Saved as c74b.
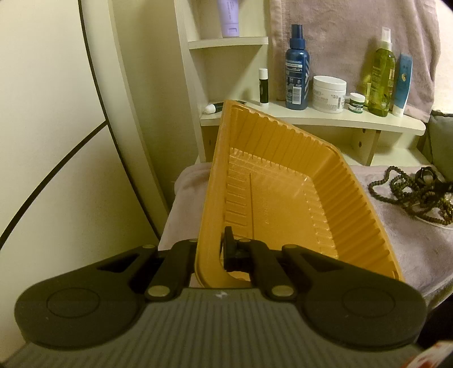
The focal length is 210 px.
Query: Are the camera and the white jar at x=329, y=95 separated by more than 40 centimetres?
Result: No.
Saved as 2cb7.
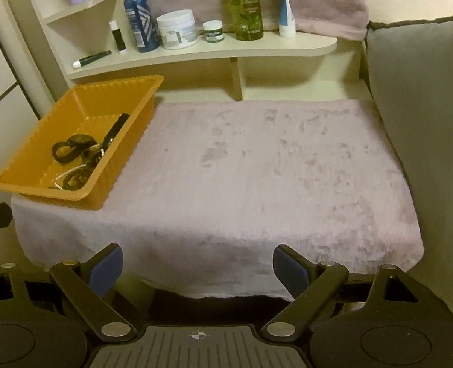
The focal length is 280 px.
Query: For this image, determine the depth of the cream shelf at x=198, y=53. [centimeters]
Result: About 41.0 centimetres.
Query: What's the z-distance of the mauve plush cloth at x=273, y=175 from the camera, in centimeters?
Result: About 34.7 centimetres.
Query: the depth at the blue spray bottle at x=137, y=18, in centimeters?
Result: About 40.1 centimetres.
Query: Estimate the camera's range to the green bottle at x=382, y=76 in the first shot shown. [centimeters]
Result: About 27.3 centimetres.
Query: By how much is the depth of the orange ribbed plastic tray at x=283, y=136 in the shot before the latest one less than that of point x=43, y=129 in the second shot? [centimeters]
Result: 10.6 centimetres.
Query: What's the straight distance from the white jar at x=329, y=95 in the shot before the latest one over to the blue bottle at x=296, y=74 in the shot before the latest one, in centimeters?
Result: About 6.7 centimetres.
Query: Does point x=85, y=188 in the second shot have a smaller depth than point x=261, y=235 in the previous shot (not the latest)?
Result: No.
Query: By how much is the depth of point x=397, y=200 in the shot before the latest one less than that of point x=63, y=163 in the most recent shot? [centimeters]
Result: 14.7 centimetres.
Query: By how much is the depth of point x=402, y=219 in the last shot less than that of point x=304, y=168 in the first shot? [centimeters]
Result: 5.3 centimetres.
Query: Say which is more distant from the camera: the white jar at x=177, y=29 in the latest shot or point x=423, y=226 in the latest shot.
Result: The white jar at x=177, y=29 in the latest shot.
